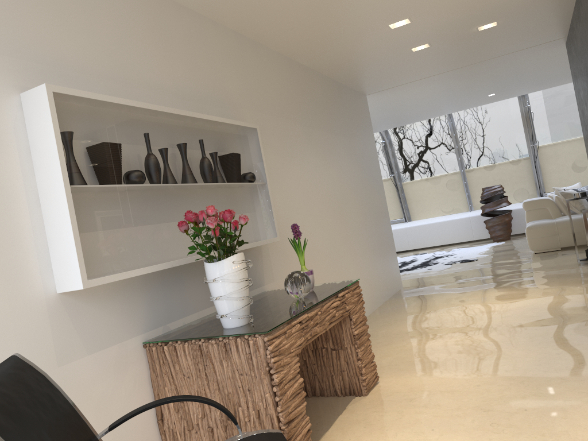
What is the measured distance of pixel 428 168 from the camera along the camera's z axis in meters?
12.5

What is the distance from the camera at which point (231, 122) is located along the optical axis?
3.62 m

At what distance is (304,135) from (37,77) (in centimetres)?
308

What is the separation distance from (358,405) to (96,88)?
2.46 m

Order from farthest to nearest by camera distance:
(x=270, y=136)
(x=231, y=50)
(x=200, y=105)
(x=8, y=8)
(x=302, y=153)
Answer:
1. (x=302, y=153)
2. (x=270, y=136)
3. (x=231, y=50)
4. (x=200, y=105)
5. (x=8, y=8)

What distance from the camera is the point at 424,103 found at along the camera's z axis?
9093mm

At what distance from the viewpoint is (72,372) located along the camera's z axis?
2.31 metres

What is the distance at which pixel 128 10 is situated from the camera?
122 inches

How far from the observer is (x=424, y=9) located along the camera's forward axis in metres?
4.58

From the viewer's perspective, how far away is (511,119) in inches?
451

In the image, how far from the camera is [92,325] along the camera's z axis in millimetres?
2453

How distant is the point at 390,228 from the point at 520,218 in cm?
546

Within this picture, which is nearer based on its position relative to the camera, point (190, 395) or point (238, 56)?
point (190, 395)

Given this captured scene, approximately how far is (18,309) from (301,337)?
1.33 meters

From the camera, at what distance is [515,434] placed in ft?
8.23

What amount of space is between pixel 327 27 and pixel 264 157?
1479mm

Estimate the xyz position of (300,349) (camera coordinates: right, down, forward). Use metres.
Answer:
(0.03, 0.67, 2.64)

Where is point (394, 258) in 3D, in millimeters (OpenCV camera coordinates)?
(1472, 549, 7438)

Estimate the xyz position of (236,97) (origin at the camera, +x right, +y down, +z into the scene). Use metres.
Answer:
(-0.46, -0.98, 4.08)

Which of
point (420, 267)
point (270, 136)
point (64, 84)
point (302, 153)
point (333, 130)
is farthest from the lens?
point (420, 267)

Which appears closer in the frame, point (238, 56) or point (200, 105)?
point (200, 105)

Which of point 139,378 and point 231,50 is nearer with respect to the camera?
point 139,378

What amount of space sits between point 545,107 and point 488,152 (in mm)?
1508
